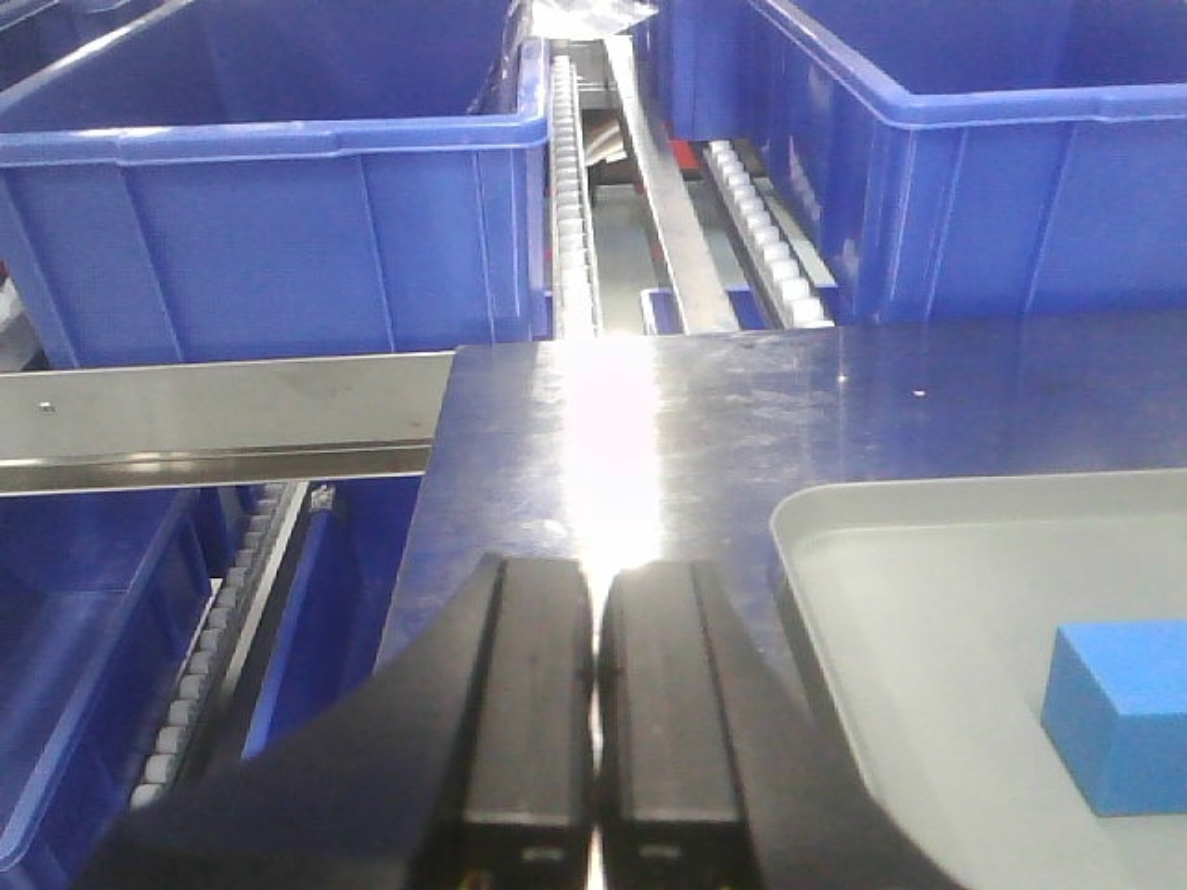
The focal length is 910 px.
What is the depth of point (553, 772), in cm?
8.0
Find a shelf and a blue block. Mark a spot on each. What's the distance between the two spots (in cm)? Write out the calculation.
Shelf: pixel (221, 410), depth ≈ 61.6 cm
Blue block: pixel (1124, 714), depth ≈ 20.6 cm
Offset in the image plane ≈ 36.6 cm
Depth offset = 61.6 - 20.6 = 41.0 cm
Straight-line distance = √(offset in the image plane² + depth offset²) = √(36.6² + 41.0²) = 55.0 cm
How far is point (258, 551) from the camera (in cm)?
124.6
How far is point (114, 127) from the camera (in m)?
0.712
